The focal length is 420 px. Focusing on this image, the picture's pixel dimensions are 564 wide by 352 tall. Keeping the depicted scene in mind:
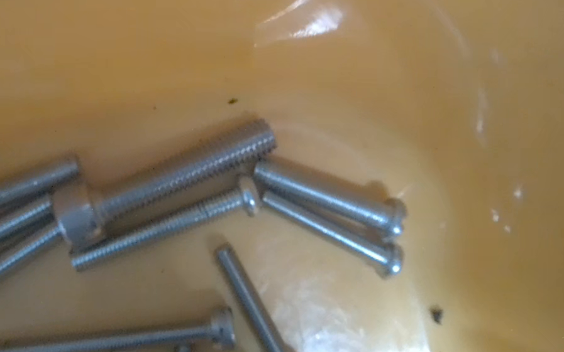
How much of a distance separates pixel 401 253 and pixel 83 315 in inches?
2.85

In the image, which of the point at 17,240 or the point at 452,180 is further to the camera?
the point at 452,180

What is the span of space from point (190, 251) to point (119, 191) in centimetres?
2.0

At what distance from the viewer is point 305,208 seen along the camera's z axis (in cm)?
9.8

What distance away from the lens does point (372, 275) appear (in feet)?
0.343

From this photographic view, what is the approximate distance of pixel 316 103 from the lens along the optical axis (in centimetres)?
9.6

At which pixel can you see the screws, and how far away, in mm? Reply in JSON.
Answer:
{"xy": [179, 174], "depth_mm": 88}

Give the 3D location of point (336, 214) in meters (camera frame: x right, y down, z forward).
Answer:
(0.011, 0.008, 0.100)

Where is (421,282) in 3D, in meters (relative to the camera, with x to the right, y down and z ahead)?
(0.030, 0.022, 0.107)

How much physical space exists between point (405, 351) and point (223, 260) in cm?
4.7

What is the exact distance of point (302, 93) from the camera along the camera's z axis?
0.095m

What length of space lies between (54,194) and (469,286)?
95mm

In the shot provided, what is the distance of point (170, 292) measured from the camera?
93 millimetres

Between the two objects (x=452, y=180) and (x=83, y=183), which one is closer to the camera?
(x=83, y=183)

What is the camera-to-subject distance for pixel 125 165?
8.7 centimetres

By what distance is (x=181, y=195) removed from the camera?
0.092 m

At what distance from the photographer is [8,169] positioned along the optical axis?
8.0 centimetres
